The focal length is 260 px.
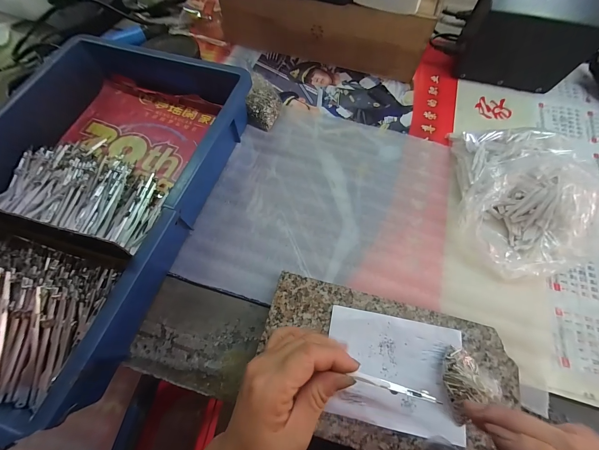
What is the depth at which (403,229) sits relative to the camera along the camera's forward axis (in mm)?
329

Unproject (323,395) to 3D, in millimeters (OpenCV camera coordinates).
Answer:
(18, 128, 193)

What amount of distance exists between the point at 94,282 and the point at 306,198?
0.826 ft

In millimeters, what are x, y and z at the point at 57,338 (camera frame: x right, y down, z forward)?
(-209, 98, 223)

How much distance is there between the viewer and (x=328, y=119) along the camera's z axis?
0.407 metres

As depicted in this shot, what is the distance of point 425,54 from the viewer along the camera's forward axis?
0.442m

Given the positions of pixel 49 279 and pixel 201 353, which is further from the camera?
pixel 201 353

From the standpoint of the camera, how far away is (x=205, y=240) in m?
0.332

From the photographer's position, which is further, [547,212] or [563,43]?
[563,43]

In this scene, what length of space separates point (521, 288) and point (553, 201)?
110 mm

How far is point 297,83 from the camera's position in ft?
1.444

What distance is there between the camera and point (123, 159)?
35.5 cm

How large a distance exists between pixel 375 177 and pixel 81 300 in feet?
1.156

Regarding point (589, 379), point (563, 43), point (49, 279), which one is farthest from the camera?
point (563, 43)

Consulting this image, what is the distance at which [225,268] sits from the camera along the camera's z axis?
314mm

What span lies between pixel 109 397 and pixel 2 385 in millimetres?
250

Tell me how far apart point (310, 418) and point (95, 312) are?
0.658 feet

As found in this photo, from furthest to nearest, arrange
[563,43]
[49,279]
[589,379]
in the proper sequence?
[563,43]
[589,379]
[49,279]

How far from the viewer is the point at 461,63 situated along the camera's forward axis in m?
0.428

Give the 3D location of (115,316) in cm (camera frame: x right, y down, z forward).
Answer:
(-16.2, 8.1, 22.7)

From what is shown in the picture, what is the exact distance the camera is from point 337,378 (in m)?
0.195

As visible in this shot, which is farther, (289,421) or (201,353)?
(201,353)

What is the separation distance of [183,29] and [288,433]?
2.018 ft
